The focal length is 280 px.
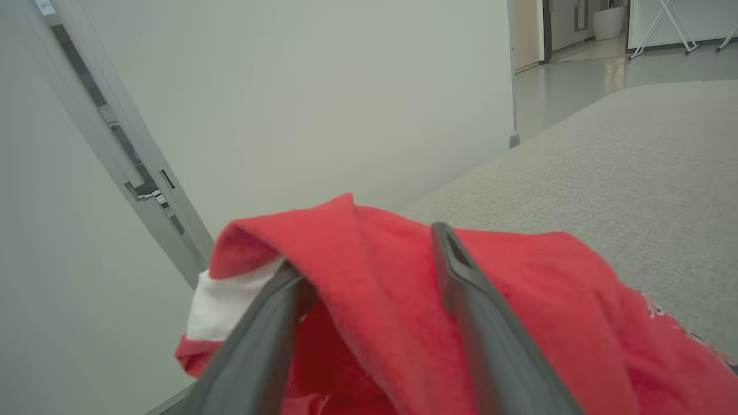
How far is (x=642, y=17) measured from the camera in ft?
7.698

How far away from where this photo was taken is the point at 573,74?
251.8cm

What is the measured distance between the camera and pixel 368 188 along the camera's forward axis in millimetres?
701

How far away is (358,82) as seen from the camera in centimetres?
62.3

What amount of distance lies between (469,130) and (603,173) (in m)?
0.525

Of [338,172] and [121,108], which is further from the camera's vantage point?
[338,172]

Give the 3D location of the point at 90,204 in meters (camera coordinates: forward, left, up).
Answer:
(0.435, 0.442, 0.003)

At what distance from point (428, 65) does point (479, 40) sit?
0.205 m

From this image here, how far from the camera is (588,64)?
2.684 meters

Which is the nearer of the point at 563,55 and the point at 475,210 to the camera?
the point at 475,210

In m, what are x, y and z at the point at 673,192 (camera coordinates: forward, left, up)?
(0.279, -0.317, 0.014)

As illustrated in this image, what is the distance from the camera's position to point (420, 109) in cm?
72.7

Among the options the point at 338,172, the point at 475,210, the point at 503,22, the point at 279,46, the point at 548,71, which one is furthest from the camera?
the point at 548,71

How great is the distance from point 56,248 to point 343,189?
0.506m

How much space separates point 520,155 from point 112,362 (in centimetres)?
81.8

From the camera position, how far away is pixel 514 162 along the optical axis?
1.485 feet

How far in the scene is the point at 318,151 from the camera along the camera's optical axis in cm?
61.4

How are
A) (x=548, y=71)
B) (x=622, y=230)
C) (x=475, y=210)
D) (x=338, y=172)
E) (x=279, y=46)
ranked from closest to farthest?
(x=622, y=230) → (x=475, y=210) → (x=279, y=46) → (x=338, y=172) → (x=548, y=71)

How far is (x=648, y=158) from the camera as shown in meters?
0.350

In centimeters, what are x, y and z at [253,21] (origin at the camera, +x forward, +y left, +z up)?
(49.3, 20.2, 32.9)

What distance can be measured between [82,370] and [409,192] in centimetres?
76.6

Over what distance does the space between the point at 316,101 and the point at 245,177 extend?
0.211 m

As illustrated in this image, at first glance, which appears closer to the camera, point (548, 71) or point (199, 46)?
point (199, 46)
